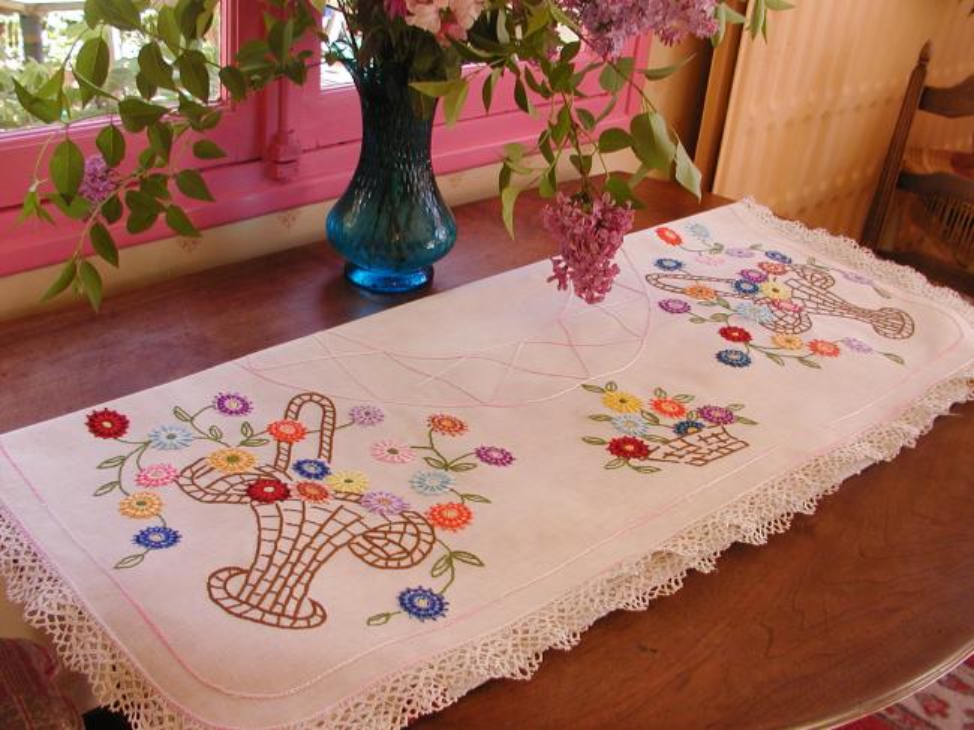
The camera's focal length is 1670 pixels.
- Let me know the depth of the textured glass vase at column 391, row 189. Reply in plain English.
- The image puts the textured glass vase at column 391, row 189 at a depth of 1.71 m.
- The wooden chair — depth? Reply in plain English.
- The camera is separated from the wooden chair by 2.84 m.
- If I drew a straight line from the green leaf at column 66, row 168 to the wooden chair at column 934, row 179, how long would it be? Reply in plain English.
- Measured point to point, the green leaf at column 66, row 168 and the wooden chair at column 934, row 179 are 1.78 m apart.
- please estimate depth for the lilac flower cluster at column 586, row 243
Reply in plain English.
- Looking through the camera, the lilac flower cluster at column 586, row 243 is about 1.59 m away.
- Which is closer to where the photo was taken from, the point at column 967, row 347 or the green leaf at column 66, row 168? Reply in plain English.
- Of the point at column 967, row 347 and the green leaf at column 66, row 168, nearest the camera position is the green leaf at column 66, row 168.
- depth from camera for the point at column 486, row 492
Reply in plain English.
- From the viewpoint of this photo, the point at column 486, row 492 is 1.45 m away.
